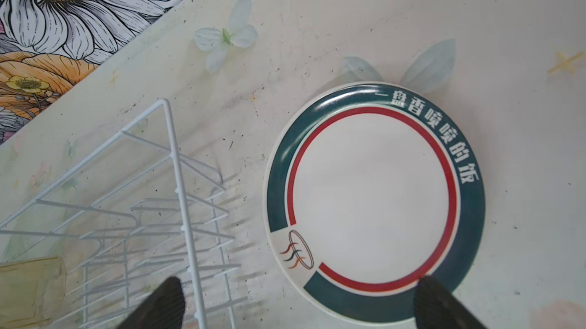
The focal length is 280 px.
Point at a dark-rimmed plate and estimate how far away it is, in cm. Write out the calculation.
Pixel: (375, 200)
Opposite edges: (279, 263), (466, 140)
Apparent span = sqrt((466 - 279)^2 + (263 - 140)^2) = 224 px
Physical span ≈ 17.6 cm
Distance = focal length * physical span / apparent span = 280 * 17.6 / 224 = 22.0 cm
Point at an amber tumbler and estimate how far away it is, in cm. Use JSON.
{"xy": [3, 296], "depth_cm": 33.4}
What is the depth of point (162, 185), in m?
0.38
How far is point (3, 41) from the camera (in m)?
0.47
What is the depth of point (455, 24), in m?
0.25
